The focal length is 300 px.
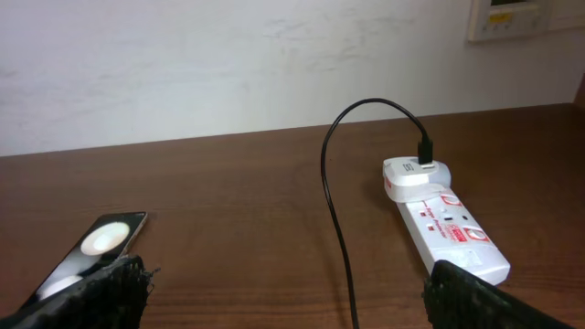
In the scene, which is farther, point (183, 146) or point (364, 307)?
point (183, 146)

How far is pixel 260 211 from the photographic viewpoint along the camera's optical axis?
39.7 cm

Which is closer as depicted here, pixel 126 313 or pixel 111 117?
pixel 126 313

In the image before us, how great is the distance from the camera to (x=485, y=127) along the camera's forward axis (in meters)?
0.547

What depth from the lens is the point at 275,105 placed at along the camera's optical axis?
1.984 ft

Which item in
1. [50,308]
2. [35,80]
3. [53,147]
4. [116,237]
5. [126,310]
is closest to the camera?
[50,308]

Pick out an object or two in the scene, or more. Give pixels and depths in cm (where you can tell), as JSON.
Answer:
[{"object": "white adapter", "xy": [413, 175], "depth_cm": 33.2}, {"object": "thin black charger cable", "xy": [331, 203]}, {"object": "white socket strip", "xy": [450, 230], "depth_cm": 29.5}]

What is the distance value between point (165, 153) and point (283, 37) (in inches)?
12.53

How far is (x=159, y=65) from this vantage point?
563 mm

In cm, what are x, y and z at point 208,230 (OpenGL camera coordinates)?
(-10.2, -8.5, -37.4)

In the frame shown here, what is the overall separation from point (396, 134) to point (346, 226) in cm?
27.2

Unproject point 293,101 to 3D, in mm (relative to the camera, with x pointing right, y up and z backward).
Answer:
(8, 125, -601)

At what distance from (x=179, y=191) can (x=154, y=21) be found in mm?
313

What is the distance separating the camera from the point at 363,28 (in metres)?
0.538

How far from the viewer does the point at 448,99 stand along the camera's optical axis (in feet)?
1.976

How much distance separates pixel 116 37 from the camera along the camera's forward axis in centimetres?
53.9

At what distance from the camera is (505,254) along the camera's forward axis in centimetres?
29.6

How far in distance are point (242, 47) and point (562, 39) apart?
0.598 m
